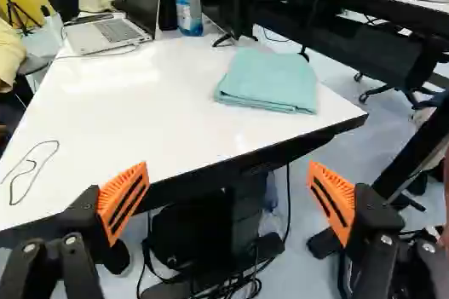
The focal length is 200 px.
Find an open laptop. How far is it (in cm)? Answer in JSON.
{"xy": [116, 30], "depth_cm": 70.5}
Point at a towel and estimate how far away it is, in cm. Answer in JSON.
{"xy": [269, 80], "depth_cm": 42.7}
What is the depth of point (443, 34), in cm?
32.5
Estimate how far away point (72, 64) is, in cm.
52.0
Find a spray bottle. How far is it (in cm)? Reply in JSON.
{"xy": [189, 8], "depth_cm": 65.0}
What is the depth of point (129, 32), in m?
0.68
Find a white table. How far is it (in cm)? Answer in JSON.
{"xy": [141, 114], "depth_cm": 36.2}
